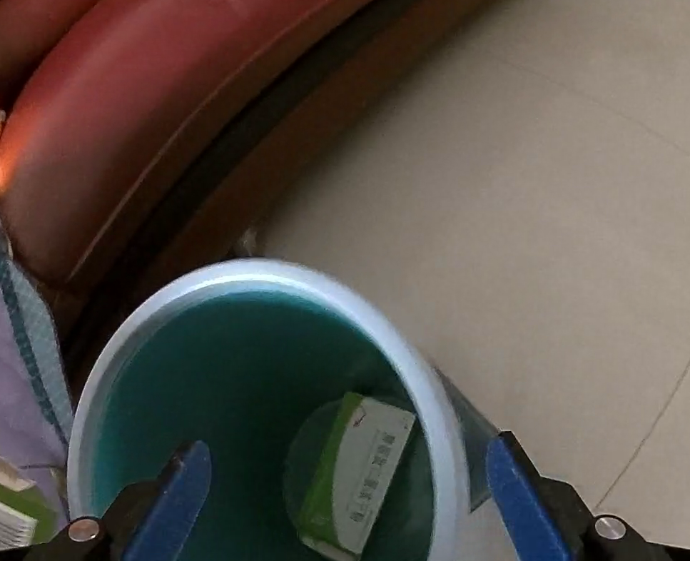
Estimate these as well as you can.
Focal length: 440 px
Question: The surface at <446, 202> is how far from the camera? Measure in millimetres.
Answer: 699 millimetres

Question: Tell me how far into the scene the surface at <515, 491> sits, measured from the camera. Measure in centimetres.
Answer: 8.4 centimetres

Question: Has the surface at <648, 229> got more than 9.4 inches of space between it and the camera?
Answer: Yes

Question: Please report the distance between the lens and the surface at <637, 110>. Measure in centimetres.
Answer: 64.3 centimetres

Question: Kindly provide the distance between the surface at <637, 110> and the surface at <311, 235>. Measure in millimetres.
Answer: 660 millimetres

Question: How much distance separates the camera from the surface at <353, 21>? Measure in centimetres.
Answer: 56.0 centimetres

